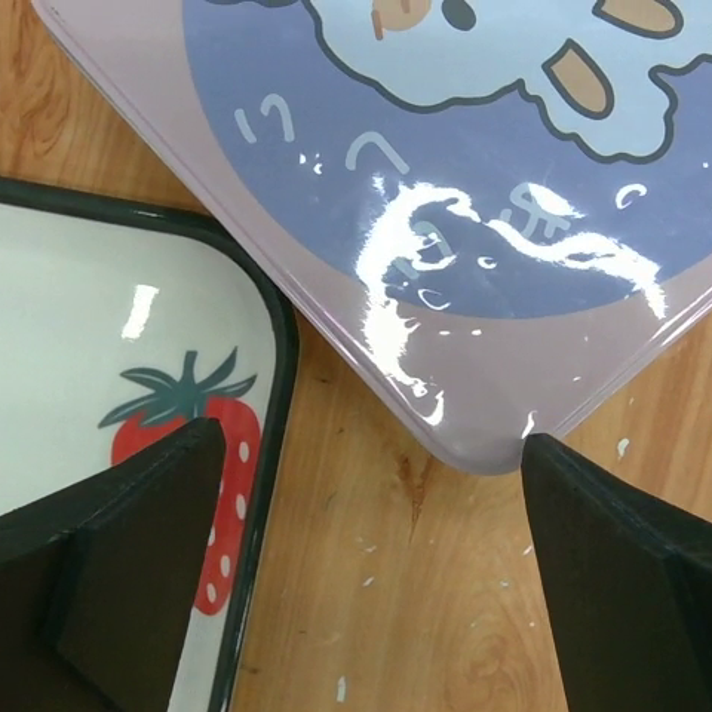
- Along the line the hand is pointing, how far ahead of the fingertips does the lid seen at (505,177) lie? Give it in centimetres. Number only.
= 5.3
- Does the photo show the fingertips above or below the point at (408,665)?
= above
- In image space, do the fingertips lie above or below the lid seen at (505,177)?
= below
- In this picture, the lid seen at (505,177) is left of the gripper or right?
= right
